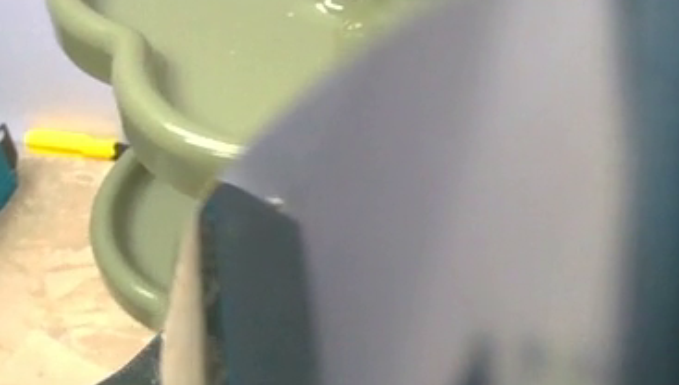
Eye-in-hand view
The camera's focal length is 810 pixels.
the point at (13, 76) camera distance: 61.8 cm
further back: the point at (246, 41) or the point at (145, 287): the point at (145, 287)
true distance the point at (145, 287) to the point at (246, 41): 11.3 cm
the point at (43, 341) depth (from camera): 47.6 cm
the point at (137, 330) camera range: 47.7 cm
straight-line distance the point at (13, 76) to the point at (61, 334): 23.7 cm
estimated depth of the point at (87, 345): 47.2 cm
